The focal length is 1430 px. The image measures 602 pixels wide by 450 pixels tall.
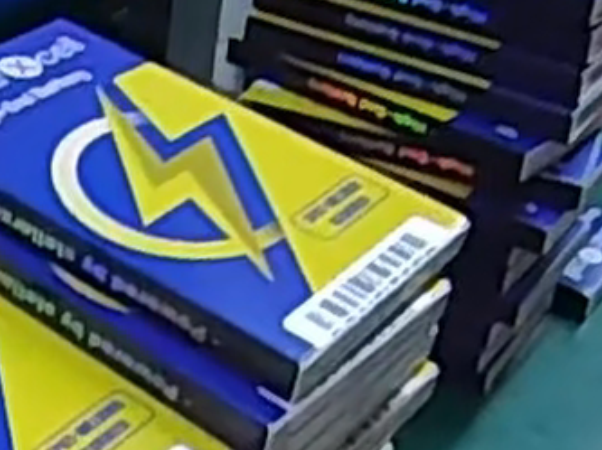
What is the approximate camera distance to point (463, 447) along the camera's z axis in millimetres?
555

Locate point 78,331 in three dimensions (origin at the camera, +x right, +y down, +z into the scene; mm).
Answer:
(-51, 25, 327)

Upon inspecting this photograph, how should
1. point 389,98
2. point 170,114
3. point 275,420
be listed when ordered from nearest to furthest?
point 275,420, point 170,114, point 389,98

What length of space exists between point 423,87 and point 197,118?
18.2cm

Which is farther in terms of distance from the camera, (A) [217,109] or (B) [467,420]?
(B) [467,420]

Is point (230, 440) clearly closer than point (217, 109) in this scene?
Yes

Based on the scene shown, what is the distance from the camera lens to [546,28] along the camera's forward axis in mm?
515

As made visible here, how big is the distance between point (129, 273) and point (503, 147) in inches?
9.25

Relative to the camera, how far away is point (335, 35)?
0.55m

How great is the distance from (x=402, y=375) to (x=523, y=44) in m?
0.19

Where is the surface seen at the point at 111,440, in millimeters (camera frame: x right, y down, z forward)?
(-41, 47, 309)

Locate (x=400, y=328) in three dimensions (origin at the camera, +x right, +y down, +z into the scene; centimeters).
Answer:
(2.4, 2.5, 34.3)

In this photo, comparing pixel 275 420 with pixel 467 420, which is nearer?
pixel 275 420

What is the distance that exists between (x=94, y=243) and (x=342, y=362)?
0.06 meters

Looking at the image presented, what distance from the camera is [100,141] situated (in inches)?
13.99

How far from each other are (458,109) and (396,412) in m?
0.18

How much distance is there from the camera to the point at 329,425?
0.34m

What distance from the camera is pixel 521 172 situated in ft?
1.71

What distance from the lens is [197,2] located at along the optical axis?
23.36 inches

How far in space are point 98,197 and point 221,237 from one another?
0.03 m

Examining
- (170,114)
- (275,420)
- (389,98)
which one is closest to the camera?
(275,420)

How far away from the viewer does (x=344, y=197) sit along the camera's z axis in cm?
35.5

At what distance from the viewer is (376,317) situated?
1.088 feet
